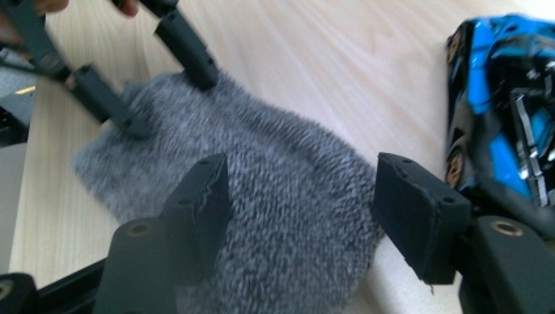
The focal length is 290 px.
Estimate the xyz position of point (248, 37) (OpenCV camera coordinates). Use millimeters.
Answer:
(-23, -93, 222)

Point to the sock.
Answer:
(275, 177)

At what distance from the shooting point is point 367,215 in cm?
10.1

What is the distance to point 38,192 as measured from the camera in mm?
164

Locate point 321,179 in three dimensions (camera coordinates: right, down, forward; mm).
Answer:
(18, 9, 116)

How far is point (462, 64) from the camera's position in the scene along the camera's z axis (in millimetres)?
155

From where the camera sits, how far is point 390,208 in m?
0.088

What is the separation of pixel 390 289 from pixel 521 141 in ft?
0.266

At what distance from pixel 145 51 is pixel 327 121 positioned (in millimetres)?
158

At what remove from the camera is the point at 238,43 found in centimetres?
21.9

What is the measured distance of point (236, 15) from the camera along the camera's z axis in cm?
24.1

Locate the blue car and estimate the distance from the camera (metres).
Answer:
(504, 118), 0.123 metres

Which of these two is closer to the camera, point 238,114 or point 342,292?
point 342,292

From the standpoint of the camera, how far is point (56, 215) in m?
0.155

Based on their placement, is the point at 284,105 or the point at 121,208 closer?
the point at 121,208

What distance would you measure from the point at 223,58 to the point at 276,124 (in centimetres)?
10.1

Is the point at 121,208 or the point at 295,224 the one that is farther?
the point at 121,208

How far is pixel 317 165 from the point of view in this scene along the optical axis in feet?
0.394

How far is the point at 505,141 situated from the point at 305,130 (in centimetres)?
8.3
